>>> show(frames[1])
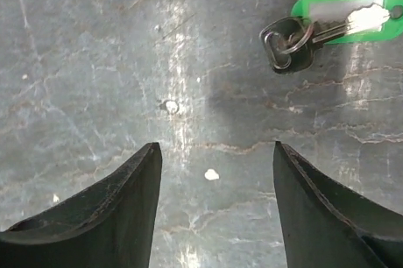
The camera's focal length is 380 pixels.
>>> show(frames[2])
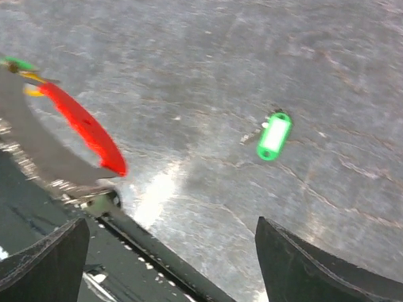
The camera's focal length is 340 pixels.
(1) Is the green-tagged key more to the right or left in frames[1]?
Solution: Right.
